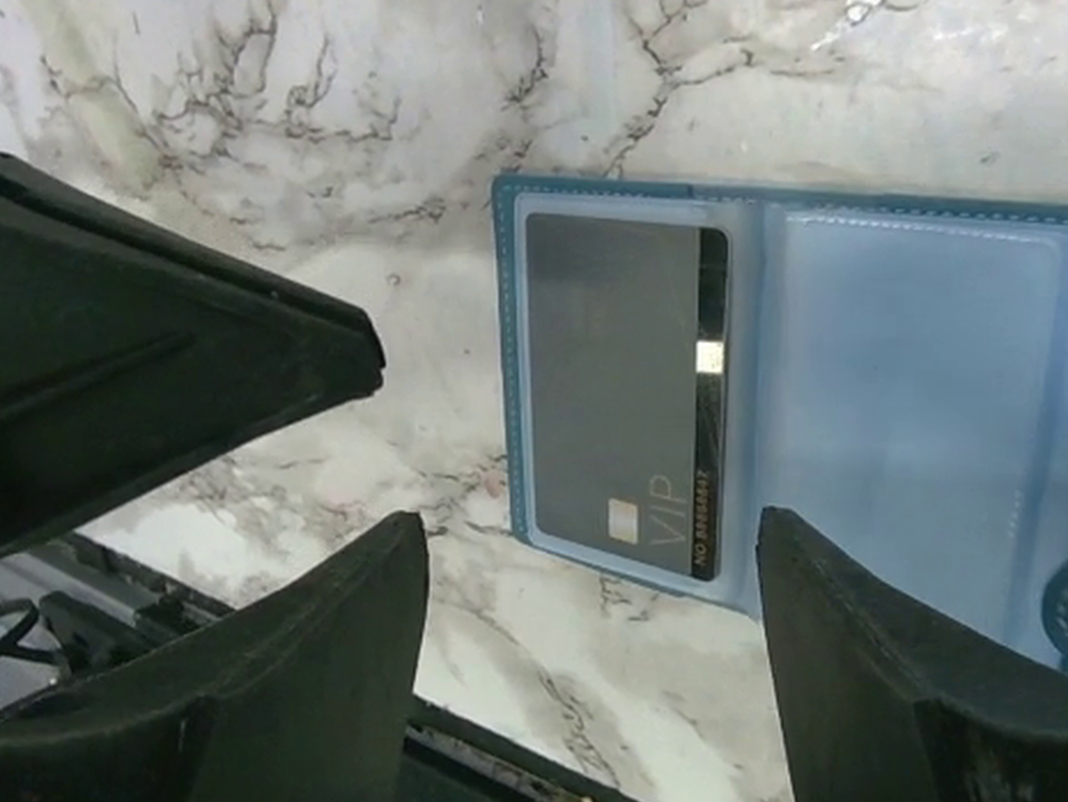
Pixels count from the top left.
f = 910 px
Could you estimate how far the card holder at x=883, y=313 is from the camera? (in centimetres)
The depth is 17.7 cm.
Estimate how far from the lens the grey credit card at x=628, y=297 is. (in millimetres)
209 mm.
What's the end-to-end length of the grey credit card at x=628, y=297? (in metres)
Maybe 0.085 m.
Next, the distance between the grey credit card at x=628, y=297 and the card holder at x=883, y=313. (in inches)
Close to 2.4 in.
